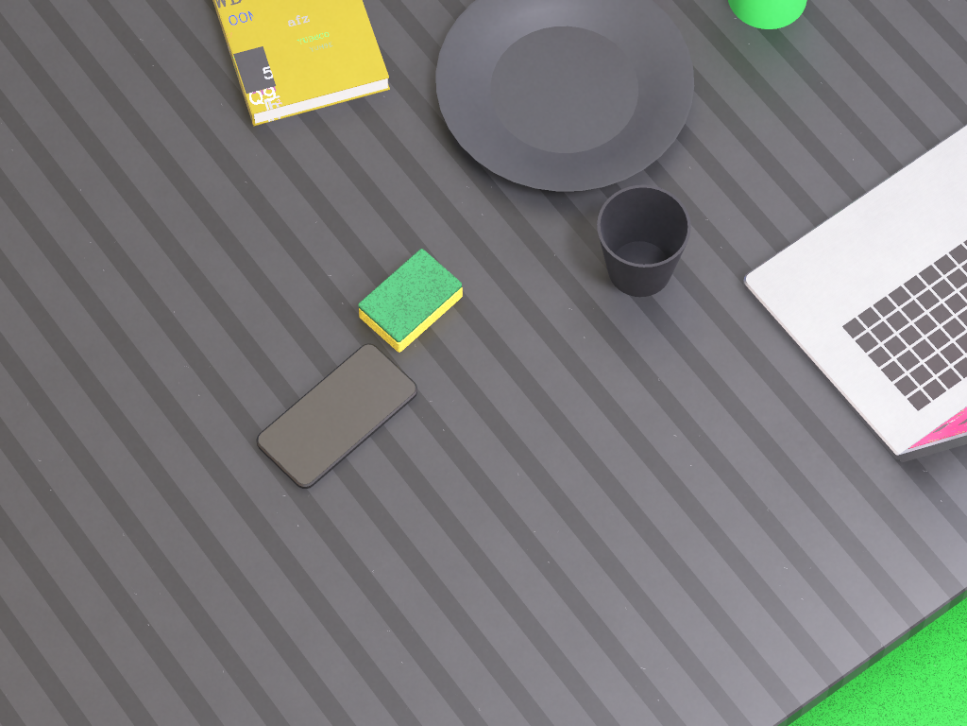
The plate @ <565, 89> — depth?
9.7ft
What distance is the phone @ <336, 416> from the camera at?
9.1ft
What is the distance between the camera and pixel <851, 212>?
9.4ft
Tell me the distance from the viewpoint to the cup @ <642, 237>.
9.4ft
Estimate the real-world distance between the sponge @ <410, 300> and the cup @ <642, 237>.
0.8ft
